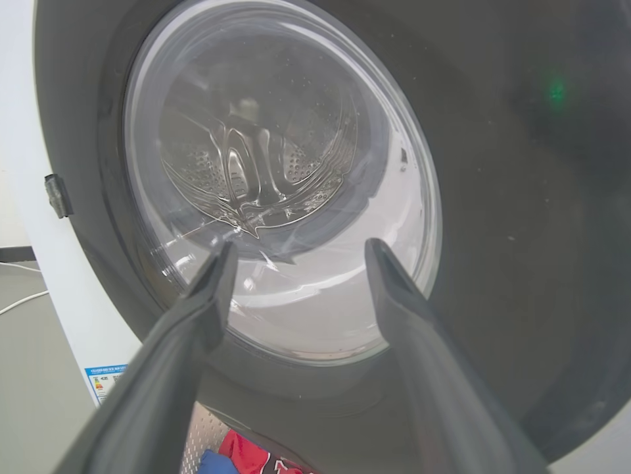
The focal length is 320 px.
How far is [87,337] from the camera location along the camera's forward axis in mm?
471

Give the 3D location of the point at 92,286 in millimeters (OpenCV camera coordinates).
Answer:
(-301, 66, 431)

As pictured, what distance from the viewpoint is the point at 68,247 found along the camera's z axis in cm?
39.9

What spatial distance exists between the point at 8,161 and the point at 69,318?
22.8 cm

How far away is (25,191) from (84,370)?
300mm

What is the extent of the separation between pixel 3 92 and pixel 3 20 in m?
0.07

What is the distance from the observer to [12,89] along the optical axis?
12.03 inches

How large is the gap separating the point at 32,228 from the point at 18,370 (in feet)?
1.56

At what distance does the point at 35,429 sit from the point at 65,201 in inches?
18.99

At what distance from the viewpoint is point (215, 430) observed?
19.88 inches

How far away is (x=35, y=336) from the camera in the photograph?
729mm

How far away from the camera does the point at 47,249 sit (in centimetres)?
39.3

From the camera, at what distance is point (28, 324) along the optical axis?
0.75m

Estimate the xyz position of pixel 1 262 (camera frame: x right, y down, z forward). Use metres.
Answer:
(-0.949, 0.077, 0.942)

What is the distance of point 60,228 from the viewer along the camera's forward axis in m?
0.38

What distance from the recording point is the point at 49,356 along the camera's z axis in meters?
0.69

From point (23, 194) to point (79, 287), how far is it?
0.452ft

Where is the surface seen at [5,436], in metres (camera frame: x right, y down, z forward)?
(-0.534, 0.345, 0.531)
